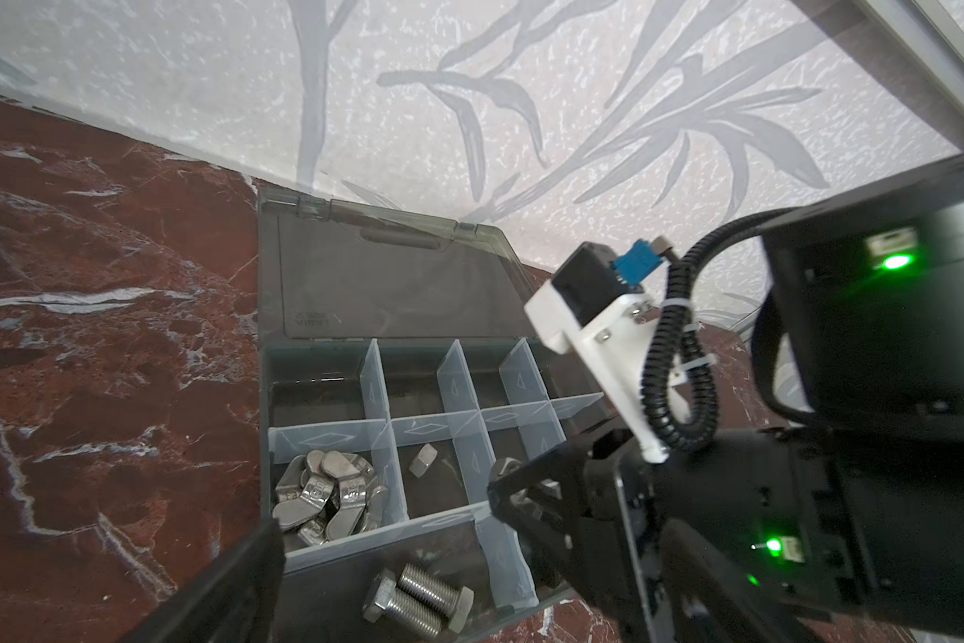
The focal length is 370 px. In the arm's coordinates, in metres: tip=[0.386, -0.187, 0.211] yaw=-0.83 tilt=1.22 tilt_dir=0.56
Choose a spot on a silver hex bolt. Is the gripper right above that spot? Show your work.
Silver hex bolt: at (434, 592)
Going straight down, the gripper lands at: (332, 628)
Offset right in the picture ≈ 0.058 m
Offset up in the picture ≈ 0.017 m
Picture right, in the arm's axes = (cos(yaw), sin(yaw)) = (cos(-0.83), sin(-0.83)) = (0.675, -0.738)
Picture up, in the arm's axes = (-sin(yaw), cos(yaw)) = (0.738, 0.675)
Move = offset right * picture right + offset up * picture up = 0.058 * (0.675, -0.738) + 0.017 * (0.738, 0.675) = (0.052, -0.031) m
New position = tip + move = (0.386, -0.187) + (0.052, -0.031) = (0.438, -0.218) m
Distance to move = sqrt(0.052^2 + (-0.031)^2) = 0.061 m
Lined up (within 0.02 m)? 0.061 >= 0.02, so no
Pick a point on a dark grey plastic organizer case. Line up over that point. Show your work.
Dark grey plastic organizer case: at (401, 361)
Going straight down, the gripper lands at: (332, 628)
Offset right in the picture ≈ 0.014 m
Offset up in the picture ≈ 0.175 m
Picture right, in the arm's axes = (cos(yaw), sin(yaw)) = (cos(-0.83), sin(-0.83)) = (0.675, -0.738)
Picture up, in the arm's axes = (-sin(yaw), cos(yaw)) = (0.738, 0.675)
Move = offset right * picture right + offset up * picture up = 0.014 * (0.675, -0.738) + 0.175 * (0.738, 0.675) = (0.139, 0.108) m
New position = tip + move = (0.386, -0.187) + (0.139, 0.108) = (0.525, -0.079) m
Distance to move = sqrt(0.139^2 + 0.108^2) = 0.176 m
Already lined up (within 0.02 m)? 0.176 >= 0.02, so no
